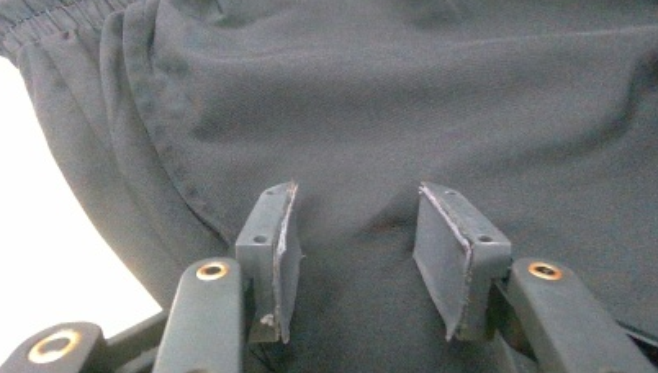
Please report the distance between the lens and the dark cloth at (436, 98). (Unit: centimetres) 15.2
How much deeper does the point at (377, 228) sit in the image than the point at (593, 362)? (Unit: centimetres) 7.4
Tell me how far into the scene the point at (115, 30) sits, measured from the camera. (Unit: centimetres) 17.0
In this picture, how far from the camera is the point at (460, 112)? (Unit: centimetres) 15.0
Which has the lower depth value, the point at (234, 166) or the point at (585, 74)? point at (234, 166)
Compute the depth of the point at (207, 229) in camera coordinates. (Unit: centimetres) 12.0
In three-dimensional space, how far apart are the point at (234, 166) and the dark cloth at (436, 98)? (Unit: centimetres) 8.8
